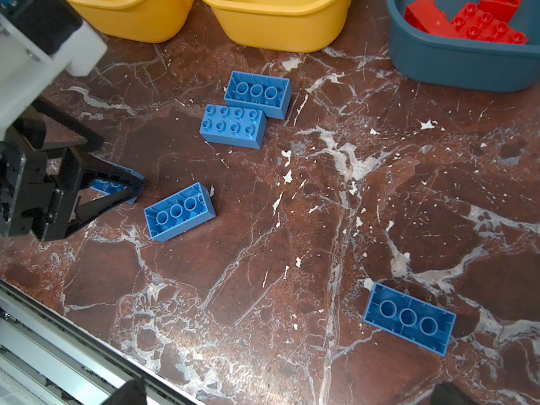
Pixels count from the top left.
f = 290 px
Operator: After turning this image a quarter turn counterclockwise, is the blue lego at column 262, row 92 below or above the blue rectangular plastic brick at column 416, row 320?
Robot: Below.
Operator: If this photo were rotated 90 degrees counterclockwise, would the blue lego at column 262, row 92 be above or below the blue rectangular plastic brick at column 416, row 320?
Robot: Below.
